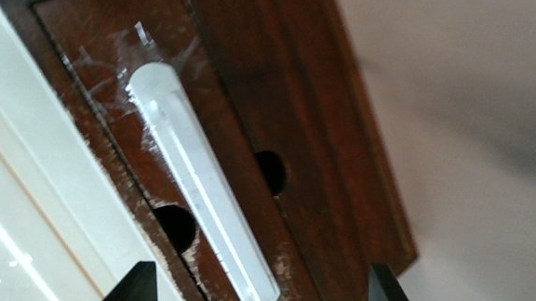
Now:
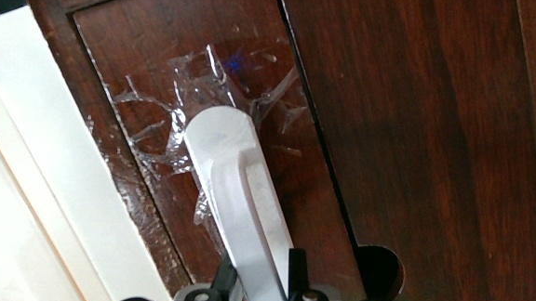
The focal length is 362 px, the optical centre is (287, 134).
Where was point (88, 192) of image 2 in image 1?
[56, 139]
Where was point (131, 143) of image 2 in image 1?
[88, 96]
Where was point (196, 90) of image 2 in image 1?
[133, 54]
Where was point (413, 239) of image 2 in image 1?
[289, 144]
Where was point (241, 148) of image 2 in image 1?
[170, 90]
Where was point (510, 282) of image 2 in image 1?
[350, 165]
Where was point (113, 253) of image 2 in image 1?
[81, 186]
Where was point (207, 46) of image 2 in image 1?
[137, 24]
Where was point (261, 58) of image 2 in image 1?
[174, 30]
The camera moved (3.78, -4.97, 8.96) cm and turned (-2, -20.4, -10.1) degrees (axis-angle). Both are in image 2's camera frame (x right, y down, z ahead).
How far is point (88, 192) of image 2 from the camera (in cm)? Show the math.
Same point in image 1: (56, 139)
Lens distortion: small
Corrected for the turn = (56, 139) rotated by (2, 20.4, 10.1) degrees = (212, 102)
Shift in x = 212 - 88 = 124 px
Pixels from centre = 212 - 287 = -75 px
Depth = (focal length * move right - pixels from centre * move ahead) / shift = (362 * 3.78 - (-75) * 8.96) / 124 = (1368.36 - (-672)) / 124 = 2040.36 / 124 = 16.5 cm
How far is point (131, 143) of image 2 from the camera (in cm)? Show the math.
Same point in image 1: (88, 96)
Lens distortion: small
Corrected for the turn = (88, 96) rotated by (2, 20.4, 10.1) degrees = (242, 68)
Shift in x = 242 - 131 = 111 px
Pixels from centre = 242 - 287 = -45 px
Depth = (focal length * move right - pixels from centre * move ahead) / shift = (362 * 3.78 - (-45) * 8.96) / 111 = (1368.36 - (-403.2)) / 111 = 1771.56 / 111 = 16.0 cm
